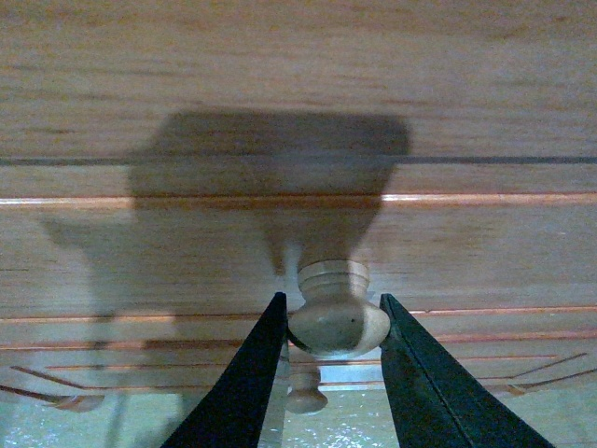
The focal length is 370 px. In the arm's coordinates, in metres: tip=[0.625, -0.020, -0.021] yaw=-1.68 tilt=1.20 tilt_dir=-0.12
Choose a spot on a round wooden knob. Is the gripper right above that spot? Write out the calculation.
Round wooden knob: at (337, 324)
Where the gripper would land: (330, 307)
Gap right in the image ≈ -0.002 m
Gap up in the image ≈ -0.012 m
Image right, in the arm's axes = (cos(yaw), sin(yaw)) = (cos(-1.68), sin(-1.68)) = (-0.109, -0.994)
Image up, in the arm's axes = (-sin(yaw), cos(yaw)) = (0.994, -0.109)
Move = gap right × image right + gap up × image up = -0.002 × (-0.109, -0.994) + (-0.012) × (0.994, -0.109) = (-0.012, 0.003) m
Target = tip + move = (0.625, -0.020) + (-0.012, 0.003) = (0.613, -0.017) m
Length of the move = √((-0.012)² + 0.003²) = 0.012 m
Lined up (within 0.02 m)? 0.012 < 0.02, so yes
